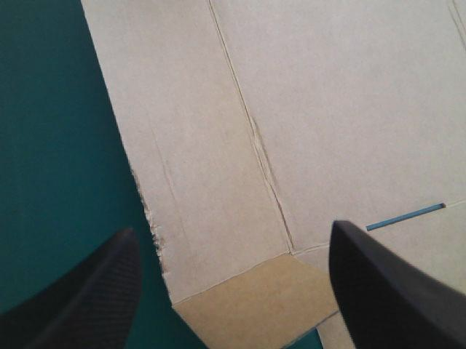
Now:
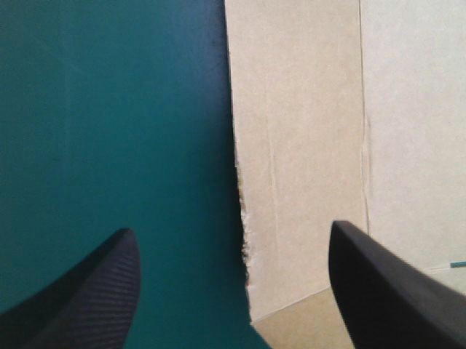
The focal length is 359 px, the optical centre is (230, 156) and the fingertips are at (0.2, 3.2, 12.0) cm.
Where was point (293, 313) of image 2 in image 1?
[215, 294]
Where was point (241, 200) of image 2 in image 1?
[142, 200]
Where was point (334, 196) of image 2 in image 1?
[236, 187]
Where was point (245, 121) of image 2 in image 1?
[132, 137]
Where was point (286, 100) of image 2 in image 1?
[168, 116]
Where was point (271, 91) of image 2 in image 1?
[152, 112]
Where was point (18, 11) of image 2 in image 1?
out of view
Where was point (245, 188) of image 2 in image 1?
[143, 190]
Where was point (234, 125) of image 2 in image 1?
[122, 141]
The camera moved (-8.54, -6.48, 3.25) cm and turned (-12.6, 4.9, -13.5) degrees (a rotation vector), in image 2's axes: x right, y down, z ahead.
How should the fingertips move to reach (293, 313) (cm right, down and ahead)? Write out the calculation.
In image 1: (215, 294)
Lens distortion: small
With the camera's turn undone = (215, 294) rotated by (12.6, -4.9, 13.5) degrees = (164, 200)
Shift in x = 164 − 293 = -129 px
Pixels from centre = 164 − 230 = -66 px
Depth = (focal length × move right − pixels from centre × move ahead) ÷ shift = (359 × (-8.54) − (-66) × 3.25) ÷ (-129) = (-3065.86 − (-214.5)) ÷ (-129) = -2851.36 ÷ (-129) = 22.1 cm
Right of the camera = (x − centre x) × depth ÷ focal length = (293 − 230) × 22.1 ÷ 359 = 3.9 cm
Down from the camera = (y − centre y) × depth ÷ focal length = (313 − 156) × 22.1 ÷ 359 = 9.7 cm
Offset = (right, down, depth) − fingertips = (3.9, 9.7, 22.1) − (0.2, 3.2, 12.0) = (3.7, 6.5, 10.1) cm
Would closing now pinch that exact spot? no
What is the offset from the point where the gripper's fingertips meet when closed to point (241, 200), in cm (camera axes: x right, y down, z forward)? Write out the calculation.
In image 1: (142, 200)
Lens distortion: small
With the camera's turn undone = (142, 200) rotated by (12.6, -4.9, 13.5) degrees = (110, 95)
Shift in x = 110 − 241 = -131 px
Pixels from centre = 110 − 230 = -120 px
Depth = (focal length × move right − pixels from centre × move ahead) ÷ shift = (359 × (-8.54) − (-120) × 3.25) ÷ (-131) = (-3065.86 − (-390)) ÷ (-131) = -2675.86 ÷ (-131) = 20.4 cm
Right of the camera = (x − centre x) × depth ÷ focal length = (241 − 230) × 20.4 ÷ 359 = 0.6 cm
Down from the camera = (y − centre y) × depth ÷ focal length = (200 − 156) × 20.4 ÷ 359 = 2.5 cm
Offset = (right, down, depth) − fingertips = (0.6, 2.5, 20.4) − (0.2, 3.2, 12.0) = (0.4, -0.7, 8.4) cm
Would closing now pinch that exact spot? no
